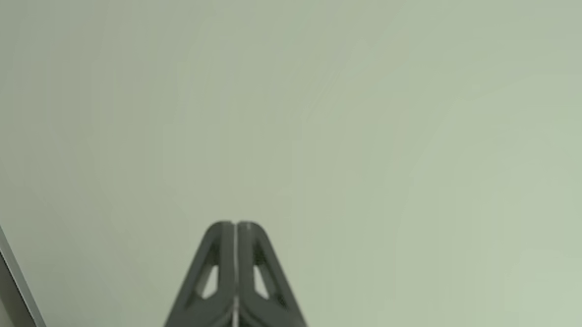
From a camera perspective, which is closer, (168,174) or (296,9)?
(296,9)

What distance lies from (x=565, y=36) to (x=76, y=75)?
21.89 inches

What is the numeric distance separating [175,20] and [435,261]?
0.50 m

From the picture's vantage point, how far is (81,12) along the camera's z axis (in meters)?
0.53

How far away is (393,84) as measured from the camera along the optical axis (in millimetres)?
589

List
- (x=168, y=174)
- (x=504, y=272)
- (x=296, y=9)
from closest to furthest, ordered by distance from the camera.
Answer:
(x=296, y=9) < (x=168, y=174) < (x=504, y=272)

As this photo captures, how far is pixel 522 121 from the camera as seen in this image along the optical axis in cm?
61.6

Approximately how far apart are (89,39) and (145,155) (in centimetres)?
16.2

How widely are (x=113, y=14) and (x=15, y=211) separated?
1.136ft

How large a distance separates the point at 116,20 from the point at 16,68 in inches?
5.82

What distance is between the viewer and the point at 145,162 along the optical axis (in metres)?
0.63

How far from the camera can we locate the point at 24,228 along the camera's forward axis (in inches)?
26.76

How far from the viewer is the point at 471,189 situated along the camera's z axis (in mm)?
667

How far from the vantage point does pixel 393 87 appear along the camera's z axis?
592mm

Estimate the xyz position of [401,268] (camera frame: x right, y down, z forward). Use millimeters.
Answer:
(168, 160, 741)

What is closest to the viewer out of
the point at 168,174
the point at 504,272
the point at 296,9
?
the point at 296,9

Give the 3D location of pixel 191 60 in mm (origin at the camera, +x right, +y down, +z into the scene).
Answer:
(-117, -122, 567)

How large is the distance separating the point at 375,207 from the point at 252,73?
0.839 ft

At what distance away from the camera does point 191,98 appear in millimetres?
591

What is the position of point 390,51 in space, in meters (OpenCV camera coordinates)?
(0.111, -0.125, 0.570)

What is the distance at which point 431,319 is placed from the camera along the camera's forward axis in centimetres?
80.3

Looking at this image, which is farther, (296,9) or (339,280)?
(339,280)

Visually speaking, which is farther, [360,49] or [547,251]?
[547,251]
